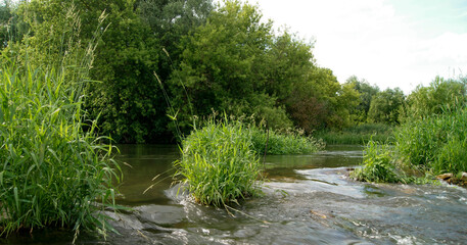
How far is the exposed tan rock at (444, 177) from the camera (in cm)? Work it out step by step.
Edges: (436, 178), (453, 175)
Actual span ≈ 37.0 cm
Span in the image = sqrt((453 - 436)^2 + (178 - 175)^2) = 17 px
Focal length ≈ 340 px
Distance = focal length * actual span / span in the image = 340 * 37.0 / 17 = 740.0 cm
